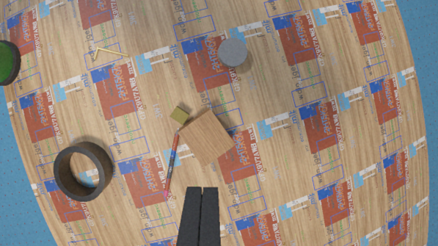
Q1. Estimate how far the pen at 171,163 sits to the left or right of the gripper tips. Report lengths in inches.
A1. Left: 3in

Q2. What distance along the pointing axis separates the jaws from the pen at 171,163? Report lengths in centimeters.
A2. 23cm

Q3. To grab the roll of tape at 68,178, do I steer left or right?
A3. Left

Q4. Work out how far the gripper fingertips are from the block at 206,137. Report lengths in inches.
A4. 10in

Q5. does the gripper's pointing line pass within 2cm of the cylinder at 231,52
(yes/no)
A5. No

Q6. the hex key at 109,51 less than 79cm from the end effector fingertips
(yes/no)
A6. Yes

